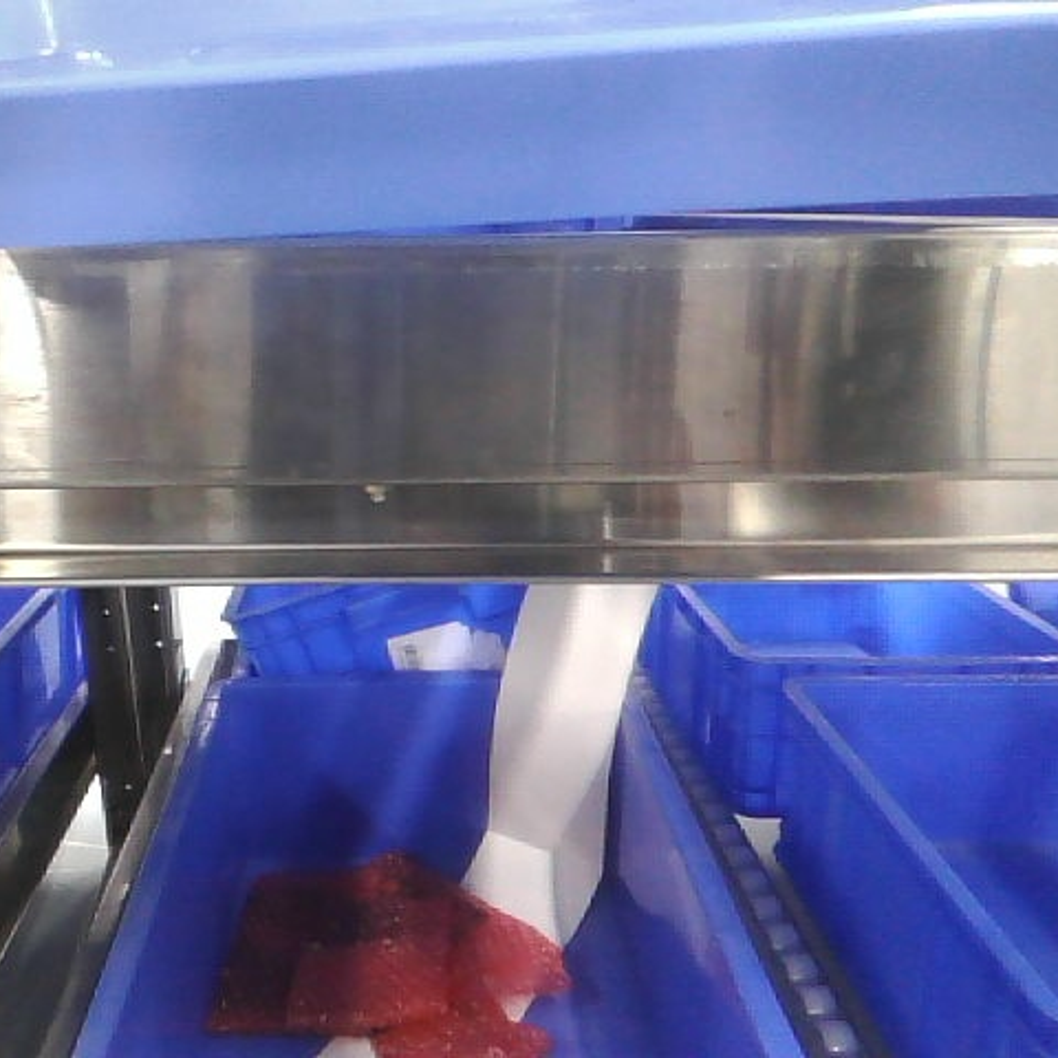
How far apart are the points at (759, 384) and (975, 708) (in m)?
0.776
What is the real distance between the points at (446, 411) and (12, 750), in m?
0.914
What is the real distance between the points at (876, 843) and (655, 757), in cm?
16.6
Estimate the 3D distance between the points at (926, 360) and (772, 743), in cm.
77.9
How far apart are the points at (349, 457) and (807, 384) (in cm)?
13.0
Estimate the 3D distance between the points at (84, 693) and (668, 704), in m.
0.673
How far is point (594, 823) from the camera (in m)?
0.884
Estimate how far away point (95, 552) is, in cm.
34.7
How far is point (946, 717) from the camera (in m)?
0.936
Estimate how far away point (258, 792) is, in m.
0.944
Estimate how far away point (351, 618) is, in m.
0.944
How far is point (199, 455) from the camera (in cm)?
30.9
